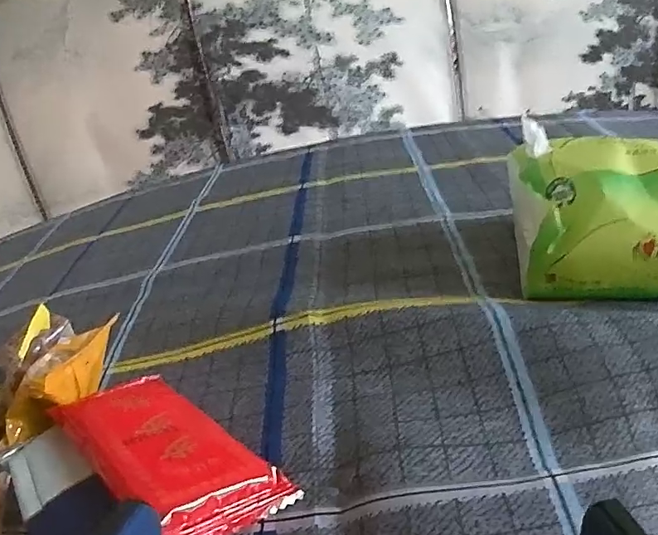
which one is more distant the red packet @ (x=168, y=454) or the green tissue pack @ (x=636, y=226) -> the green tissue pack
Check whether the distance from the camera to pixel (x=56, y=261) exceeds 80 centimeters. -> no
distance from camera to the plaid tablecloth @ (x=421, y=400), in centimeters? No need to be exact. -> 20 centimeters
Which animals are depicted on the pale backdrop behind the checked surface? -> The pale backdrop depicts trees rather than animals.
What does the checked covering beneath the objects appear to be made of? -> It appears to be made of woven fabric.
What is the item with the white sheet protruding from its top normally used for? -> Wiping hands or surfaces
